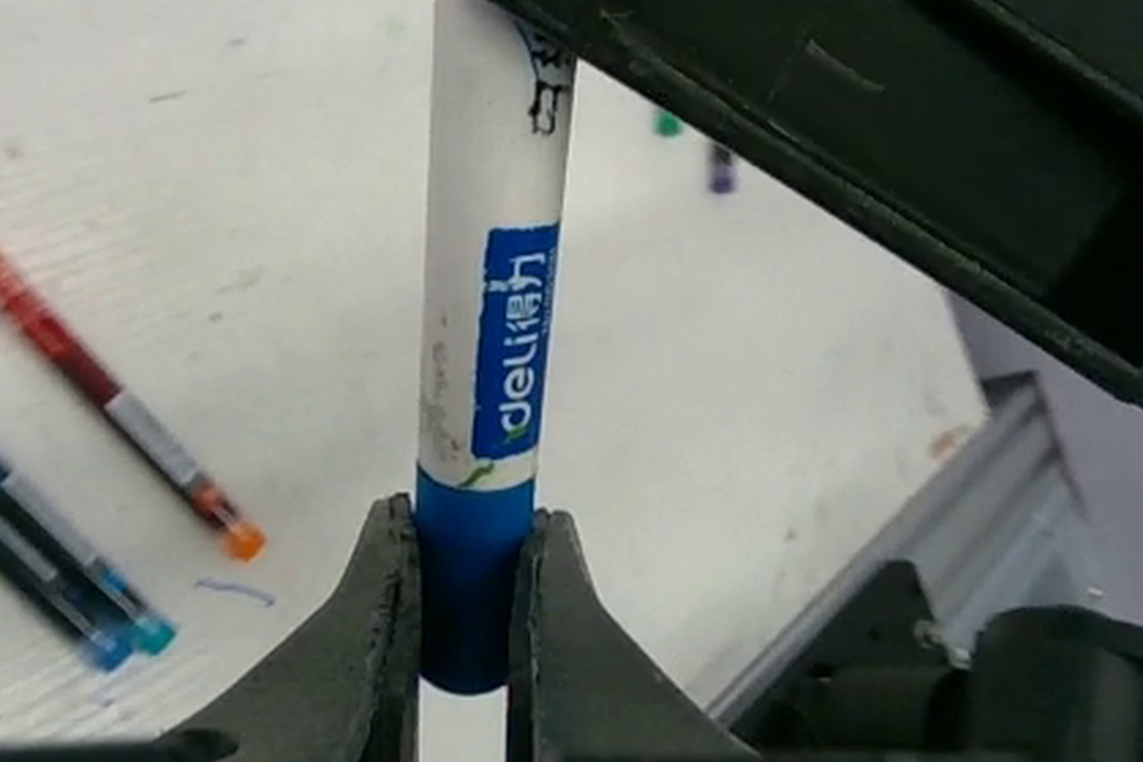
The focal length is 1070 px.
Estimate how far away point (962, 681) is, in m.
0.38
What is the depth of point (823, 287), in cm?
51.5
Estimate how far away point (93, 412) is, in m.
0.28
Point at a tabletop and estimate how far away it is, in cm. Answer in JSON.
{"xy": [1, 1], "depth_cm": 28.2}
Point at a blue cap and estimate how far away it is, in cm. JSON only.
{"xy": [480, 610], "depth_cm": 12.7}
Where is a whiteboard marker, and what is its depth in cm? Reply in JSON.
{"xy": [502, 137], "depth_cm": 10.4}
